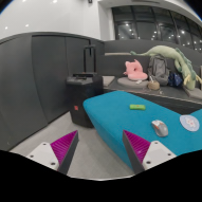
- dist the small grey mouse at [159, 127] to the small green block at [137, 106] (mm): 256
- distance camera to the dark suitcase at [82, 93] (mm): 836
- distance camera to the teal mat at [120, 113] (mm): 585
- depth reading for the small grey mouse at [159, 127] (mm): 378
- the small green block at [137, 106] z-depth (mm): 613
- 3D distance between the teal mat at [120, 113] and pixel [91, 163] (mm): 506
